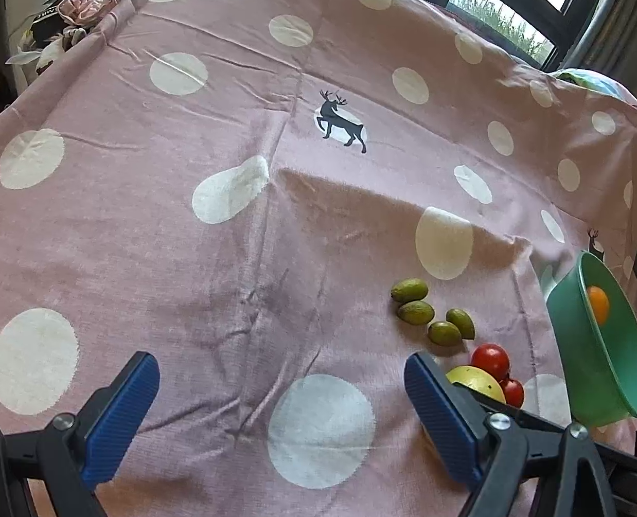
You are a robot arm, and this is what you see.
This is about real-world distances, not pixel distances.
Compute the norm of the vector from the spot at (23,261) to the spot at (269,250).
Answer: around 177 millimeters
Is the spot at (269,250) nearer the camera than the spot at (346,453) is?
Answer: no
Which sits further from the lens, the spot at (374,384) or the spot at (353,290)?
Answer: the spot at (353,290)
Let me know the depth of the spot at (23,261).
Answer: around 145 millimeters
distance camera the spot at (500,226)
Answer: around 353 millimeters
